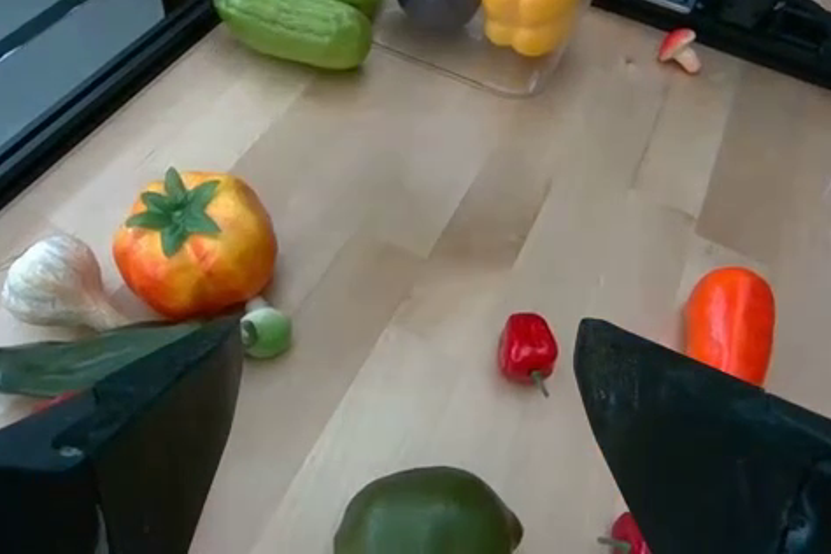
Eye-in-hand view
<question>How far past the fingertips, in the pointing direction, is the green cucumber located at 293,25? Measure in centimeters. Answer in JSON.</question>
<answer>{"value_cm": 33.3}</answer>
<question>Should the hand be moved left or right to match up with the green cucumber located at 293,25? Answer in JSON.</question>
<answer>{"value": "left"}</answer>
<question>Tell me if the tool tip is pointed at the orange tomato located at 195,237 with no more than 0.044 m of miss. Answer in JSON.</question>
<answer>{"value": false}</answer>
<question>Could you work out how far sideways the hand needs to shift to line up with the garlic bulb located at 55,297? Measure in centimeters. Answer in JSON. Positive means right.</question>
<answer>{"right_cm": -16.4}</answer>
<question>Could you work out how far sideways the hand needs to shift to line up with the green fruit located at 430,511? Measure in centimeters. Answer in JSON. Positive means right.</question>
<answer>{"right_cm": 1.6}</answer>
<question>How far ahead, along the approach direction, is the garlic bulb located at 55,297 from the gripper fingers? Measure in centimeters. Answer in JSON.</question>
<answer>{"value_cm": 15.8}</answer>
